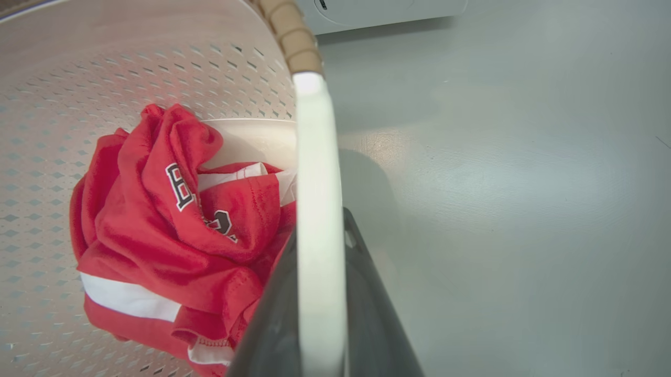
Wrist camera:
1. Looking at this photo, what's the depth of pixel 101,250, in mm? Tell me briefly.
Pixel 101,250 is at a depth of 153 millimeters.
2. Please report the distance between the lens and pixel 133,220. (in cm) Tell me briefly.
The camera sees pixel 133,220 at a depth of 14.7 centimeters.
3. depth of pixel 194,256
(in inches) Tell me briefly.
The range from the camera to pixel 194,256 is 5.8 inches.
